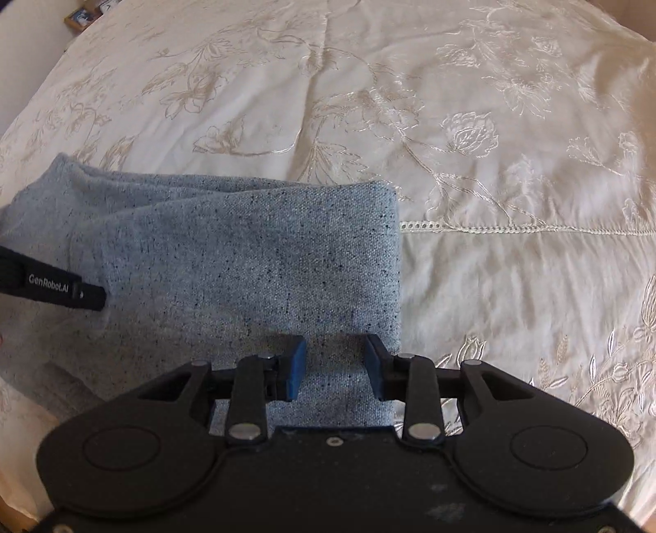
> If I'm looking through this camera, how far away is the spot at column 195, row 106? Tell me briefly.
9.7 inches from the camera.
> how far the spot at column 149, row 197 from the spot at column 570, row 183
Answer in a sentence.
I get 13.2 inches.
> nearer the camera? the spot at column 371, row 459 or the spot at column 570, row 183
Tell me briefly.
Going with the spot at column 371, row 459.
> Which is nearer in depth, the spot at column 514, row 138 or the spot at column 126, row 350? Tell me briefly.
The spot at column 126, row 350, it seems.
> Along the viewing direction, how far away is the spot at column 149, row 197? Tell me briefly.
Maybe 6.9 inches.
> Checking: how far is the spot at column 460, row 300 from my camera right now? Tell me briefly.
Depth: 6.9 inches.
